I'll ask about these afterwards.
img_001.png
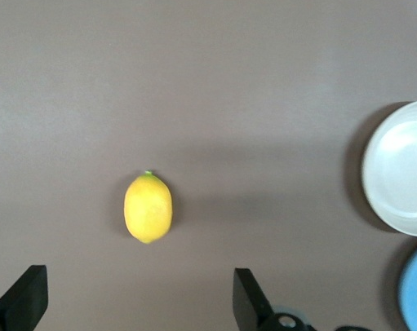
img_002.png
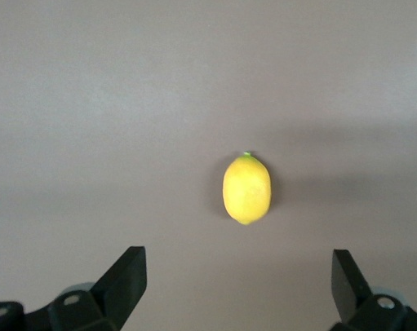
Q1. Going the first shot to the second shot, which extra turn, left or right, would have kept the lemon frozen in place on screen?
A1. right

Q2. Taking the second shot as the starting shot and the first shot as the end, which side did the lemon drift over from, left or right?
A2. right

